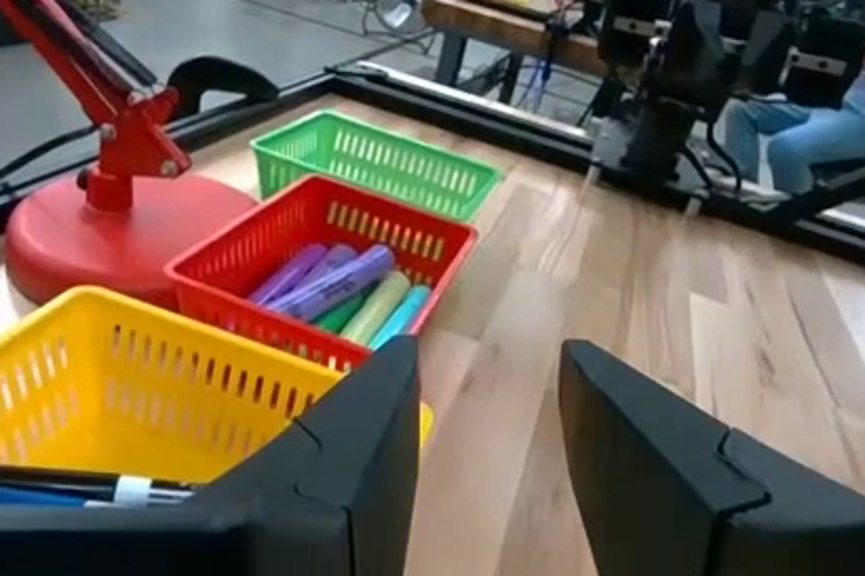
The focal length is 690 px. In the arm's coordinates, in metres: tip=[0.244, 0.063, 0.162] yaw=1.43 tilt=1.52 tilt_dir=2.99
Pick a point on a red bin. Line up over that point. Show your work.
Red bin: at (237, 250)
Going straight down, the gripper lands: below the picture
Offset right in the picture ≈ -0.097 m
Offset up in the picture ≈ 0.234 m
Picture right, in the arm's axes = (cos(yaw), sin(yaw)) = (cos(1.43), sin(1.43)) = (0.140, 0.990)
Picture up, in the arm's axes = (-sin(yaw), cos(yaw)) = (-0.990, 0.140)
Move = offset right · picture right + offset up · picture up = -0.097 · (0.140, 0.990) + 0.234 · (-0.990, 0.140) = (-0.245, -0.063) m
Target = tip + move = (0.244, 0.063) + (-0.245, -0.063) = (-0.001, 0.000) m
Distance to move = √((-0.245)² + (-0.063)²) = 0.253 m
Lined up to begin with (within 0.02 m)? 0.253 ≥ 0.02, so no
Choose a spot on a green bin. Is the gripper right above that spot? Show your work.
Green bin: at (374, 165)
Going straight down, the gripper lands: below the picture
Offset right in the picture ≈ -0.043 m
Offset up in the picture ≈ 0.429 m
Picture right, in the arm's axes = (cos(yaw), sin(yaw)) = (cos(1.43), sin(1.43)) = (0.140, 0.990)
Picture up, in the arm's axes = (-sin(yaw), cos(yaw)) = (-0.990, 0.140)
Move = offset right · picture right + offset up · picture up = -0.043 · (0.140, 0.990) + 0.429 · (-0.990, 0.140) = (-0.431, 0.017) m
Target = tip + move = (0.244, 0.063) + (-0.431, 0.017) = (-0.187, 0.080) m
Distance to move = √((-0.431)² + 0.017²) = 0.431 m
Lined up (within 0.02 m)? 0.431 ≥ 0.02, so no
